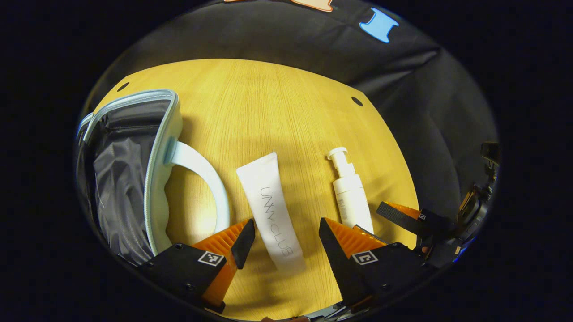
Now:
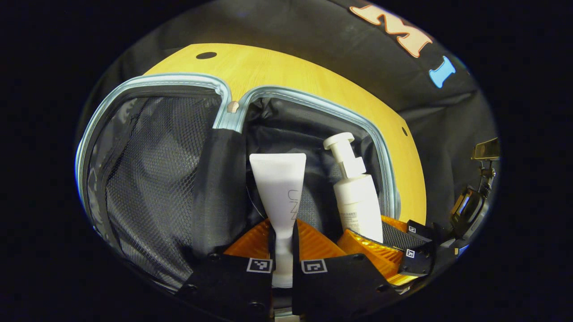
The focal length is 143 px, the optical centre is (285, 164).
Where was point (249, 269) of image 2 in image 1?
on the gripper
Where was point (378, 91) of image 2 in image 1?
[306, 65]
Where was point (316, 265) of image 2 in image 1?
on the gripper
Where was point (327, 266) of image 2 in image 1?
on the gripper
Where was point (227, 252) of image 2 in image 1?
on the gripper
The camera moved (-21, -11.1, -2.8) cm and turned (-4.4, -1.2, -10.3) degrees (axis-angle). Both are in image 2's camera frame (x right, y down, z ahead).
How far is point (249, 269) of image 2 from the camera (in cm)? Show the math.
Match in image 1: it moves with the camera, so can't triangulate
Depth ≈ 5.3 cm
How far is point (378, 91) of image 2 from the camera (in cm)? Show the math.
Match in image 1: (306, 65)
Lens distortion: too large to triangulate
Depth ≈ 42.1 cm
